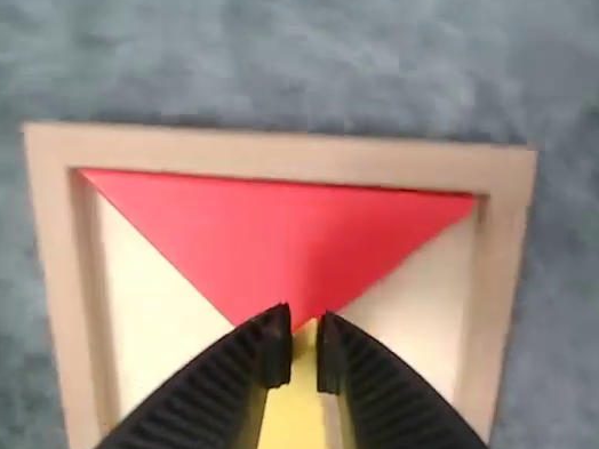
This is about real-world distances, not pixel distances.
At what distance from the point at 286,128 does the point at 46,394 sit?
0.111 meters

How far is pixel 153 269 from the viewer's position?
147 millimetres

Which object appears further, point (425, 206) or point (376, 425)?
point (425, 206)

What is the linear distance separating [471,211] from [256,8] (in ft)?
0.242

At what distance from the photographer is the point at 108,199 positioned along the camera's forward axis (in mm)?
136

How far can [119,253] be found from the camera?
0.479ft

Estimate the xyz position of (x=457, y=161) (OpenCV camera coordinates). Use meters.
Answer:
(0.039, -0.015, 0.125)

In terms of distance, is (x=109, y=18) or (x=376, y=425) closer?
(x=376, y=425)

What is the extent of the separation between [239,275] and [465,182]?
6.3 cm

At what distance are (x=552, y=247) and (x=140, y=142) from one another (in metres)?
0.110

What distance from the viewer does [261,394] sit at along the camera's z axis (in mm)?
104

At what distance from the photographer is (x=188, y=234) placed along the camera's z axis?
136 millimetres

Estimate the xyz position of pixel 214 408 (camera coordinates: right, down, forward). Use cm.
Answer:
(-1.5, 3.2, 9.2)

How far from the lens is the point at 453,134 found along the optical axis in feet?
0.431

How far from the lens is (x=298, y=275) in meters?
0.138

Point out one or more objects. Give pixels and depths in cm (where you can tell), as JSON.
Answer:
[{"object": "red triangle", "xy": [280, 225], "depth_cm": 13.4}, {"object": "tray", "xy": [280, 151], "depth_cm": 12.7}, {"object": "yellow triangle", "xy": [292, 448]}]

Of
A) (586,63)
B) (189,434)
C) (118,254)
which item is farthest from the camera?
(118,254)

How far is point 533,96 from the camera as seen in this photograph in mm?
127
